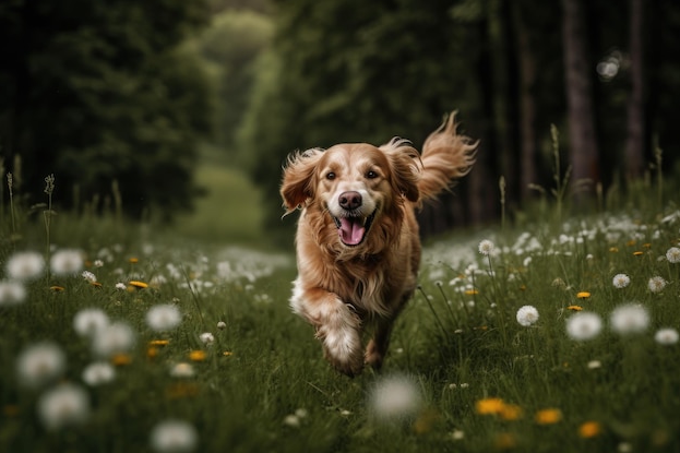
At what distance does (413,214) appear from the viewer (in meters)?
5.11

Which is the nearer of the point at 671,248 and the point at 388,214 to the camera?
the point at 671,248

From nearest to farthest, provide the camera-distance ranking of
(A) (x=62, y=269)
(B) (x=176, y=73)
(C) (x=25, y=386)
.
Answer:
1. (C) (x=25, y=386)
2. (A) (x=62, y=269)
3. (B) (x=176, y=73)

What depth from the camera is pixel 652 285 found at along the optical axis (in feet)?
9.62

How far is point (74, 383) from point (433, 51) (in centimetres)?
1324

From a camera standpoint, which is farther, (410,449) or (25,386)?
(410,449)

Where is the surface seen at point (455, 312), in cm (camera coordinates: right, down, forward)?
(80, 60, 415)

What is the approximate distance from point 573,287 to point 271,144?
82.9ft

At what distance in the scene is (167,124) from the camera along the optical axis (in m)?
17.1

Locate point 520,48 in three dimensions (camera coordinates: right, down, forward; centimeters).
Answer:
(427, -422, 1419)

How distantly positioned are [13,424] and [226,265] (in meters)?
3.34

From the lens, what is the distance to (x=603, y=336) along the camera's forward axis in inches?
104

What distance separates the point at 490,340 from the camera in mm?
3452

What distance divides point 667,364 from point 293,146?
906 inches

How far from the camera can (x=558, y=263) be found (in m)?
3.92

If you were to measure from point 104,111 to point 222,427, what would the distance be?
11764 millimetres

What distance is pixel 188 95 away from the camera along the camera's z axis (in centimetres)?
2042

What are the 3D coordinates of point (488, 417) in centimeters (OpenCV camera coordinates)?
(62, 79, 249)

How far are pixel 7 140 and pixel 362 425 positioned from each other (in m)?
9.51

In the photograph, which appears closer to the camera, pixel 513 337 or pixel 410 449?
pixel 410 449

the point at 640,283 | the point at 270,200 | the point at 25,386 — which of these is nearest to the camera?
the point at 25,386

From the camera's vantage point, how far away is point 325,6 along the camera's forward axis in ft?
53.1

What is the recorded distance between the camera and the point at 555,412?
2.11 m
